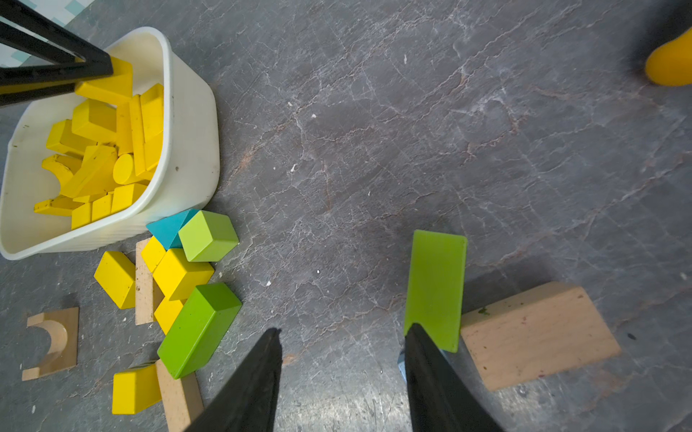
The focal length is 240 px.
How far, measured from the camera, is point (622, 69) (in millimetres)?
149

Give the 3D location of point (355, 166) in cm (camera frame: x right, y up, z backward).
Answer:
(1.3, 3.2, -19.7)

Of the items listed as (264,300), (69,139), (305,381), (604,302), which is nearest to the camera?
(604,302)

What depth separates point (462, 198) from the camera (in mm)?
167

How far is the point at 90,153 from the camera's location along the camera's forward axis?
0.279m

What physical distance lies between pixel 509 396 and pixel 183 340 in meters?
0.227

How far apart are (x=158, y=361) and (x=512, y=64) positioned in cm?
36.2

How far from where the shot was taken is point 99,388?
0.253 metres

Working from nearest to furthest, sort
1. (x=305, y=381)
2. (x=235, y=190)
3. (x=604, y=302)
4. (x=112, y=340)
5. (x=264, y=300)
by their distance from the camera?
(x=604, y=302) < (x=305, y=381) < (x=264, y=300) < (x=235, y=190) < (x=112, y=340)

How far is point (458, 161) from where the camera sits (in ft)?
0.563

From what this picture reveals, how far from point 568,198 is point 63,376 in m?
0.505

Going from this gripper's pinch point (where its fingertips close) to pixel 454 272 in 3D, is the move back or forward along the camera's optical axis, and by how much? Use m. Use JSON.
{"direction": "forward", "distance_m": 0.040}

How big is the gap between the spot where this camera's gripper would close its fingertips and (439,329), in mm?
66

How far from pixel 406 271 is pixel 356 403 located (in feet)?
0.300

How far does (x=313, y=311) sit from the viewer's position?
18.9 centimetres

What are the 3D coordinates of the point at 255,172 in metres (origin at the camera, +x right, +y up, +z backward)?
(-0.080, 0.032, -0.230)

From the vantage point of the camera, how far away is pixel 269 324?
19.9 centimetres

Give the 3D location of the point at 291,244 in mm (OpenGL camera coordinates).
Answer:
(-41, -28, -204)

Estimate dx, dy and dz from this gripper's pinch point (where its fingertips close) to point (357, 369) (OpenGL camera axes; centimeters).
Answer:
(1.2, -5.5, -7.6)

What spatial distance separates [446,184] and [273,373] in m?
0.149

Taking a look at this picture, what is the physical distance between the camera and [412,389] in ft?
0.290

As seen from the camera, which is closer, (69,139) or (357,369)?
(357,369)

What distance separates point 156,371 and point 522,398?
0.912 ft

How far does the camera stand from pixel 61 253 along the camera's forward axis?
321 mm

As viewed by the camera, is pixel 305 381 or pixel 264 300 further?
pixel 264 300

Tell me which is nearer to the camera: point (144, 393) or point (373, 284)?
point (373, 284)

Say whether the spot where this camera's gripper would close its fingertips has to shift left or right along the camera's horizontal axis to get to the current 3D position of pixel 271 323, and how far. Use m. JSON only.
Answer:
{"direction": "left", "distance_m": 0.057}
